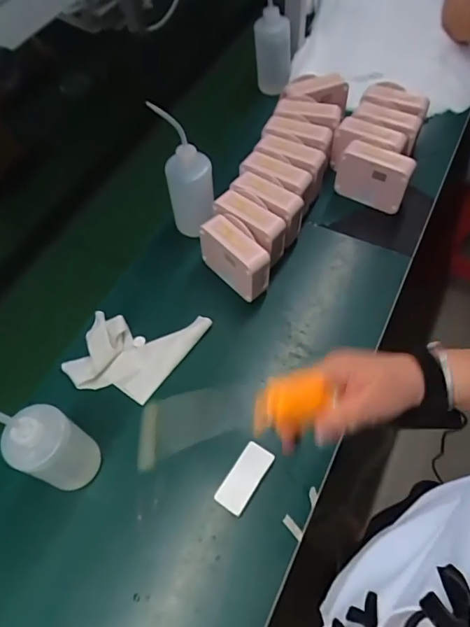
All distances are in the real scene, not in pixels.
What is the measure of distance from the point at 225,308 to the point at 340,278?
0.679 feet

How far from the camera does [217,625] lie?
599mm

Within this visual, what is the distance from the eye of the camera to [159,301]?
73.4cm

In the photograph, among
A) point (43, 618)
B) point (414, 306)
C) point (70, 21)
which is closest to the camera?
point (43, 618)

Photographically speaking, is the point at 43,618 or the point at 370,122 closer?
the point at 43,618

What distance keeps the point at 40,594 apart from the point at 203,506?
0.805 ft

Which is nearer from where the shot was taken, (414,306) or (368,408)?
(368,408)

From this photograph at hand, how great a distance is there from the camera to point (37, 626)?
58.9 centimetres

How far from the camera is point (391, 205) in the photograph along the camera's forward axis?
79.2cm

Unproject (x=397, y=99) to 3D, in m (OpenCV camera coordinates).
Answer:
(0.300, -0.394, 0.843)

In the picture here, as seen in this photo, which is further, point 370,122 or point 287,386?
point 370,122

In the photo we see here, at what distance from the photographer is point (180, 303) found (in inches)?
28.92

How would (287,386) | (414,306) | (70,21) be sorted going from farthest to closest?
(414,306), (70,21), (287,386)

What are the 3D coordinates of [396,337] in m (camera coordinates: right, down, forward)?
(0.524, 0.078, 1.478)

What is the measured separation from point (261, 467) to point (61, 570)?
1.006 feet

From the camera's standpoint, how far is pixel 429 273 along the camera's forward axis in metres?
1.311

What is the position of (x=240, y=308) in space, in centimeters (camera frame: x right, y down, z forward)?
(0.9, -0.7, 74.9)

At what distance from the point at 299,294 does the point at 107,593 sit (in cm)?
51.6

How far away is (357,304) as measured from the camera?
76.3 centimetres

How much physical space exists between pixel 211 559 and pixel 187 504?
0.073 meters

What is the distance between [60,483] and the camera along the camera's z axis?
588mm

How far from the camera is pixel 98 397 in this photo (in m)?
0.683

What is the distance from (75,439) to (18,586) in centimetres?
21.1
